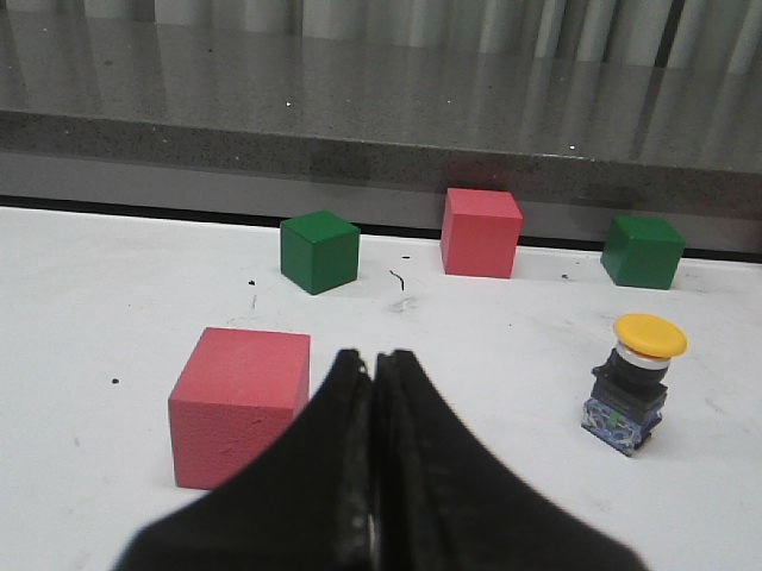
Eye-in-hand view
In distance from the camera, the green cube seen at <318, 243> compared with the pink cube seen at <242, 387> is farther.
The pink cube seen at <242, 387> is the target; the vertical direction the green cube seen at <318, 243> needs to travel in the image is down.
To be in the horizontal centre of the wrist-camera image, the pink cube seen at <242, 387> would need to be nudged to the right.
